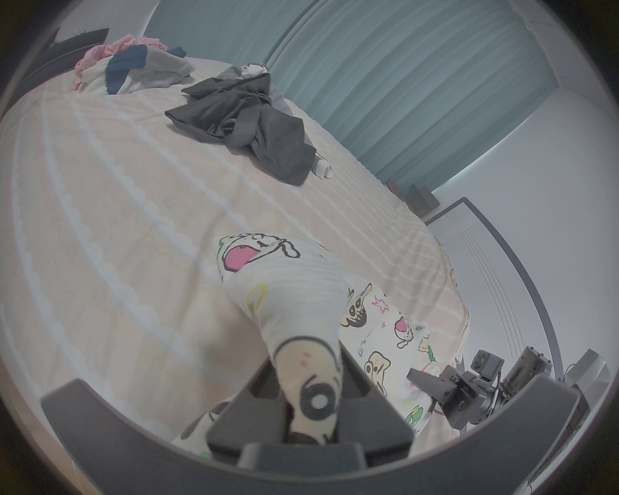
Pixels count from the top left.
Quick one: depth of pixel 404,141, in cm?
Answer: 109.3 cm.
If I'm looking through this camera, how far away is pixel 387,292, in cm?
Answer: 35.1 cm.
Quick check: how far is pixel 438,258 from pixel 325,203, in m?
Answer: 0.554 m.
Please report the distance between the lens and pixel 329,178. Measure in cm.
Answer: 48.6 cm.
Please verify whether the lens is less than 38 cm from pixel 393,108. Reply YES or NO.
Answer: NO.
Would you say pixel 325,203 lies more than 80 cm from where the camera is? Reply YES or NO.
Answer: NO.
